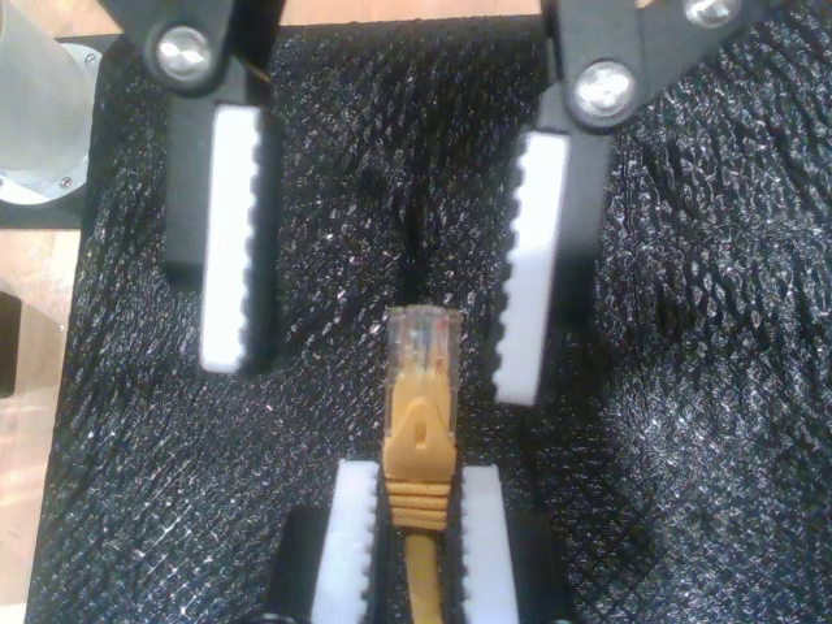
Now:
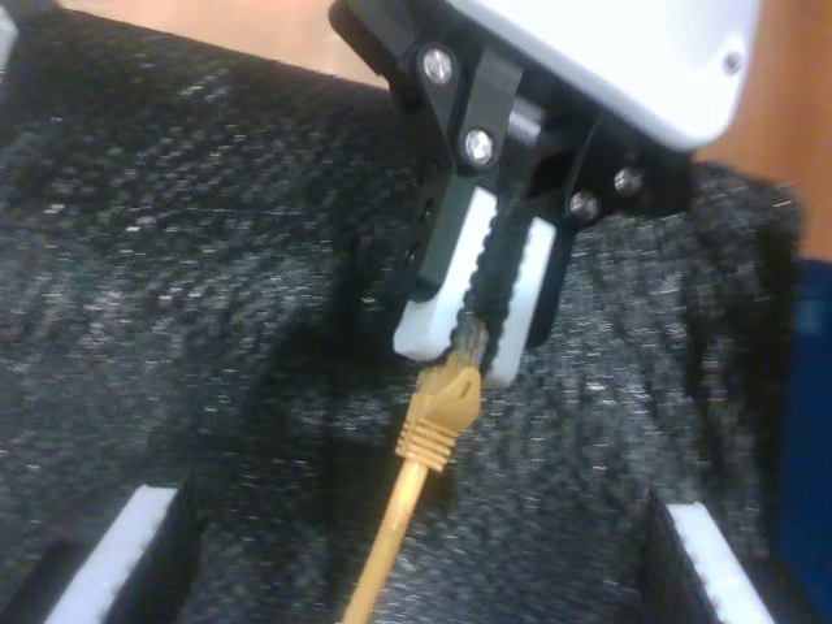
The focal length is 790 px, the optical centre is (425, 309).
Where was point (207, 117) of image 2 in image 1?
[293, 104]
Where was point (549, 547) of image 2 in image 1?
[791, 529]
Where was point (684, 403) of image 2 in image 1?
out of view
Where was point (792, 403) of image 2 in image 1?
out of view
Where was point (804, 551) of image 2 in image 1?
out of view
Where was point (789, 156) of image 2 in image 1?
out of view
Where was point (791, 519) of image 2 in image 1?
out of view
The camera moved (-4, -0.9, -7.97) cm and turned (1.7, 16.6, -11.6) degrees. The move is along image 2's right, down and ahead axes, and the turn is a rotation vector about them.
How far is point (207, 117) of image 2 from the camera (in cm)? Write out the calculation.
Match in image 1: (293, 104)
Lens distortion: small
Without the rotation = (293, 104) rotated by (-1.7, -16.6, 11.6) degrees = (90, 63)
Shift in x = 90 − 207 = -117 px
Pixels from centre = 90 − 425 = -335 px
Depth = (focal length × move right − pixels from centre × move ahead) ÷ shift = (790 × (-4) − (-335) × (-7.97)) ÷ (-117) = (-3160 − 2669.95) ÷ (-117) = -5829.95 ÷ (-117) = 49.8 cm
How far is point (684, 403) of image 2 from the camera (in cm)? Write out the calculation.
Match in image 1: out of view, so can't triangulate
Estimated depth ≈ 49.2 cm
